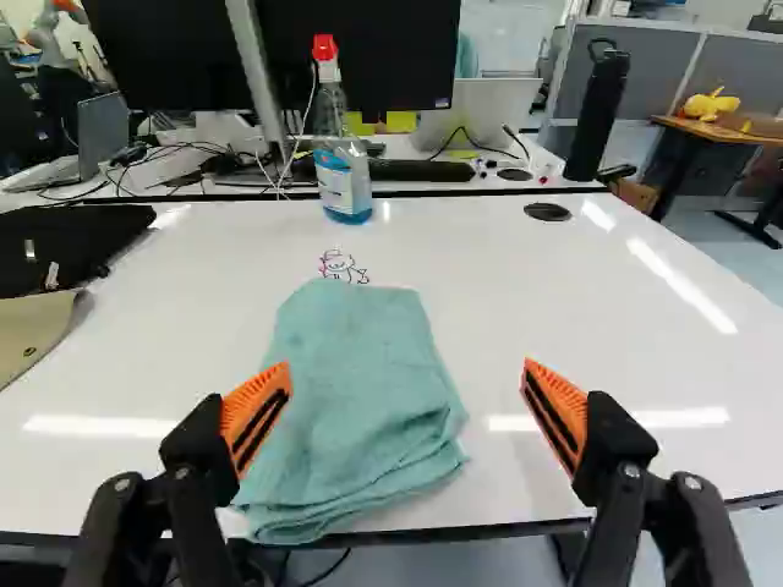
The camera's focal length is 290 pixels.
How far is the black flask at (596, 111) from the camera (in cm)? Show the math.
Physical size ≈ 7.3 cm
Endpoints: (582, 108), (615, 115)
Size in pixels = √((615 − 582)² + (115 − 108)²) = 34 px
Distance = focal length × physical size / size in pixels = 290 × 7.3 / 34 = 62.3 cm
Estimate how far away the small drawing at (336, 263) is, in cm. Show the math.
Physical size ≈ 7.5 cm
Endpoints: (319, 260), (365, 269)
Size in pixels = √((365 − 319)² + (269 − 260)²) = 47 px
Distance = focal length × physical size / size in pixels = 290 × 7.5 / 47 = 46.3 cm
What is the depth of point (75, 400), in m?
0.265
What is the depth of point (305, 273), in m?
0.427
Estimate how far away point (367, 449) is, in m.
0.204
